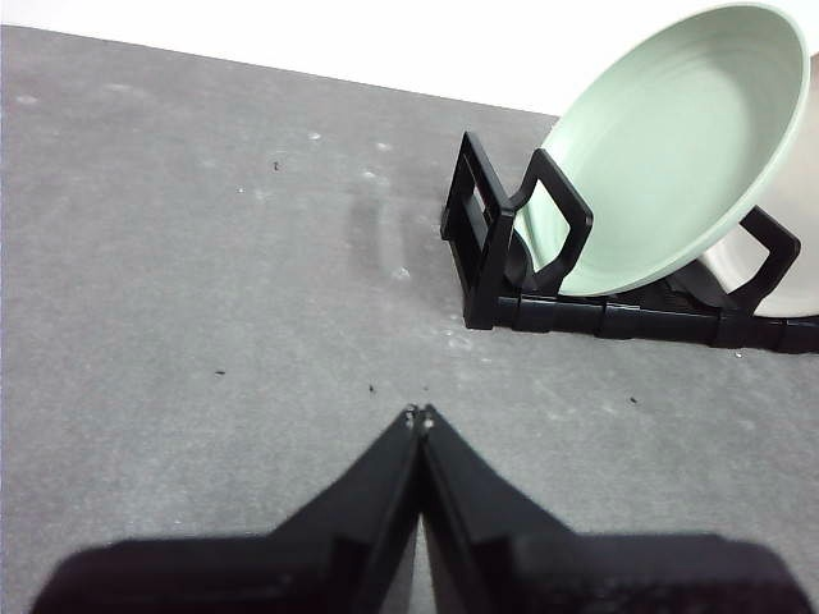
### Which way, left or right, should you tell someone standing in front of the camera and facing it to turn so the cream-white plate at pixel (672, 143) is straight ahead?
left

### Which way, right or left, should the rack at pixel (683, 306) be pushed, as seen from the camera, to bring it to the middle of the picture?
left

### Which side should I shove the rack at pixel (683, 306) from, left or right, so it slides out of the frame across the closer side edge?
left

